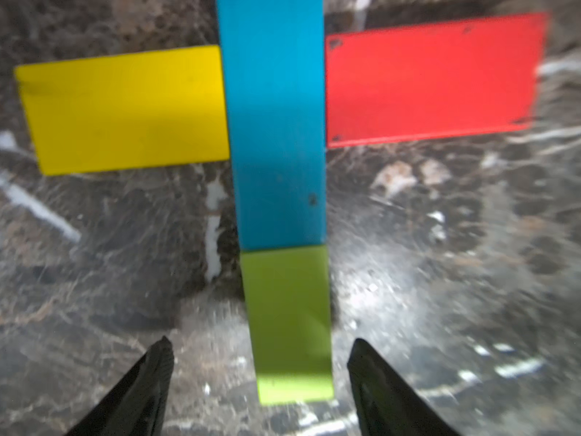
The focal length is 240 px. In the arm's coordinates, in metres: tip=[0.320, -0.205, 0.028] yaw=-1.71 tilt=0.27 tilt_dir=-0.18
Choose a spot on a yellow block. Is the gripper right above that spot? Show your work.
Yellow block: pixel (125, 109)
Going straight down, the gripper lands at: (256, 350)
Gap right in the picture ≈ -0.039 m
Gap up in the picture ≈ 0.082 m
Picture right, in the arm's axes = (cos(yaw), sin(yaw)) = (cos(-1.71), sin(-1.71)) = (-0.139, -0.990)
Picture up, in the arm's axes = (-sin(yaw), cos(yaw)) = (0.990, -0.139)
Move = gap right × picture right + gap up × picture up = -0.039 × (-0.139, -0.990) + 0.082 × (0.990, -0.139) = (0.087, 0.027) m
Goal = tip + move = (0.320, -0.205) + (0.087, 0.027) = (0.407, -0.178) m
Distance to move = √(0.087² + 0.027²) = 0.091 m
Lined up (within 0.02 m)? 0.091 ≥ 0.02, so no
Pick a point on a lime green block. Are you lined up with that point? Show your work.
Lime green block: pixel (287, 320)
Going straight down, the gripper lands at: (256, 350)
Gap right in the picture ≈ 0.011 m
Gap up in the picture ≈ 0.015 m
Picture right, in the arm's axes = (cos(yaw), sin(yaw)) = (cos(-1.71), sin(-1.71)) = (-0.139, -0.990)
Picture up, in the arm's axes = (-sin(yaw), cos(yaw)) = (0.990, -0.139)
Move = gap right × picture right + gap up × picture up = 0.011 × (-0.139, -0.990) + 0.015 × (0.990, -0.139) = (0.013, -0.013) m
Goal = tip + move = (0.320, -0.205) + (0.013, -0.013) = (0.333, -0.218) m
Distance to move = √(0.013² + (-0.013)²) = 0.018 m
Lined up (within 0.02 m)? 0.018 < 0.02, so yes
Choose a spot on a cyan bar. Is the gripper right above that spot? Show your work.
Cyan bar: pixel (272, 125)
Going straight down, the gripper lands at: (256, 350)
Gap right in the picture ≈ 0.005 m
Gap up in the picture ≈ 0.077 m
Picture right, in the arm's axes = (cos(yaw), sin(yaw)) = (cos(-1.71), sin(-1.71)) = (-0.139, -0.990)
Picture up, in the arm's axes = (-sin(yaw), cos(yaw)) = (0.990, -0.139)
Move = gap right × picture right + gap up × picture up = 0.005 × (-0.139, -0.990) + 0.077 × (0.990, -0.139) = (0.076, -0.016) m
Goal = tip + move = (0.320, -0.205) + (0.076, -0.016) = (0.396, -0.221) m
Distance to move = √(0.076² + (-0.016)²) = 0.078 m
Lined up (within 0.02 m)? 0.078 ≥ 0.02, so no
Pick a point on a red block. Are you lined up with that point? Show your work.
Red block: pixel (431, 80)
Going straight down, the gripper lands at: (256, 350)
Gap right in the picture ≈ 0.051 m
Gap up in the picture ≈ 0.089 m
Picture right, in the arm's axes = (cos(yaw), sin(yaw)) = (cos(-1.71), sin(-1.71)) = (-0.139, -0.990)
Picture up, in the arm's axes = (-sin(yaw), cos(yaw)) = (0.990, -0.139)
Move = gap right × picture right + gap up × picture up = 0.051 × (-0.139, -0.990) + 0.089 × (0.990, -0.139) = (0.081, -0.063) m
Goal = tip + move = (0.320, -0.205) + (0.081, -0.063) = (0.401, -0.268) m
Distance to move = √(0.081² + (-0.063)²) = 0.103 m
Lined up (within 0.02 m)? 0.103 ≥ 0.02, so no
